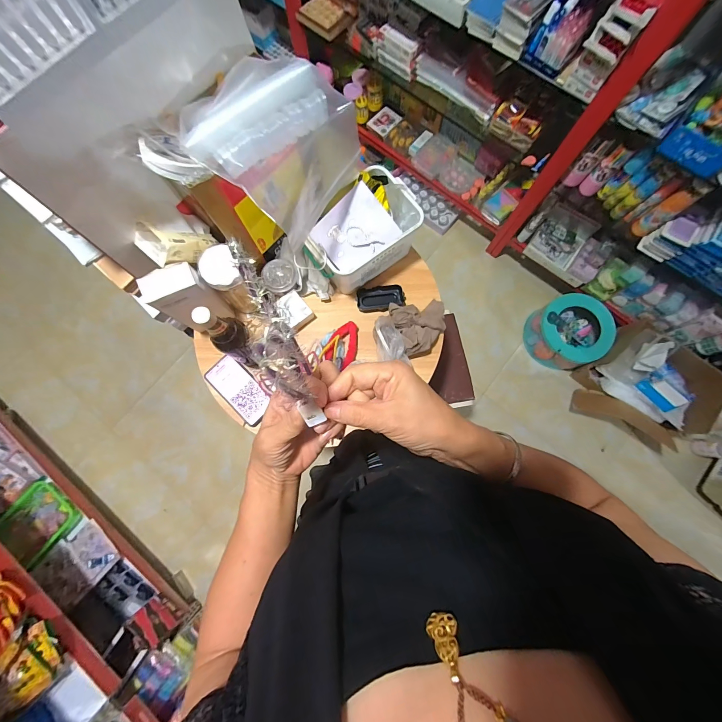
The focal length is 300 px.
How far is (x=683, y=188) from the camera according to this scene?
81.8 cm

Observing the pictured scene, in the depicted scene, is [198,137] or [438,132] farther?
[438,132]

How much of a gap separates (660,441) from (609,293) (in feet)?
2.06

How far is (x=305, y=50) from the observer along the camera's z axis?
1242 millimetres

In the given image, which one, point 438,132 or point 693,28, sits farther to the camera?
point 438,132

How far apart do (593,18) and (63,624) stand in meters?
2.04

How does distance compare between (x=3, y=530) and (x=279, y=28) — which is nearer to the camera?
(x=3, y=530)

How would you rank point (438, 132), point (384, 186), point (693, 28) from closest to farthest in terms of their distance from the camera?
point (384, 186) → point (693, 28) → point (438, 132)

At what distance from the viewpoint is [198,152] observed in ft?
1.45

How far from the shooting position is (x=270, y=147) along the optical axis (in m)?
0.46

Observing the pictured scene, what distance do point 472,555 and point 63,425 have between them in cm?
171.5

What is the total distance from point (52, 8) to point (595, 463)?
6.128 ft

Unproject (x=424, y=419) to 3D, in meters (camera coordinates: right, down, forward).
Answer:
(0.052, 0.048, 0.247)

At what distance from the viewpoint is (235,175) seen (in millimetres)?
450

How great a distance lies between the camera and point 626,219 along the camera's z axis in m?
0.98

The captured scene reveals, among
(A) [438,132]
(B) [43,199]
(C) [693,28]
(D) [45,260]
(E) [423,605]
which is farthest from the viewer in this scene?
(D) [45,260]

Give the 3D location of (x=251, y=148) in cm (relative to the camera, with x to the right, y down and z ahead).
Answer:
(-15.9, -30.8, 44.0)

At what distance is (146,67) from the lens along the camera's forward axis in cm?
41.6

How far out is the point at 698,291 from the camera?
100.3 centimetres

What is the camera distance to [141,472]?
1.24m

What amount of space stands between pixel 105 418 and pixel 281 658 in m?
1.50

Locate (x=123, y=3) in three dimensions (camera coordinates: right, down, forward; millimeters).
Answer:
(-274, -413, 350)

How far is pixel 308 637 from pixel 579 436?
151.5 cm
